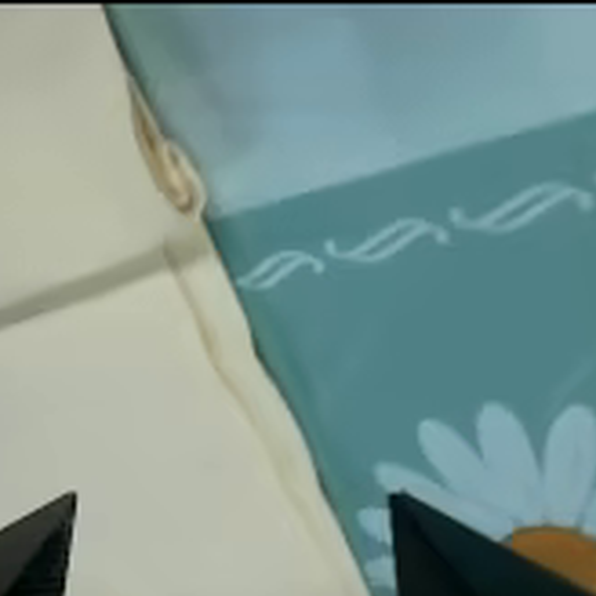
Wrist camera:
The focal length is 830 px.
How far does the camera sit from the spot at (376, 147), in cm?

23.0 cm

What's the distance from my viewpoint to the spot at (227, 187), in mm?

248 mm

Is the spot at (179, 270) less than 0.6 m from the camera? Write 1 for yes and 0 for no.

1

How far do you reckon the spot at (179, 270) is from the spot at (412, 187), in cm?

7.7 cm

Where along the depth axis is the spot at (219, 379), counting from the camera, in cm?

27.3 cm

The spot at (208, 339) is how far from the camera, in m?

0.268 m

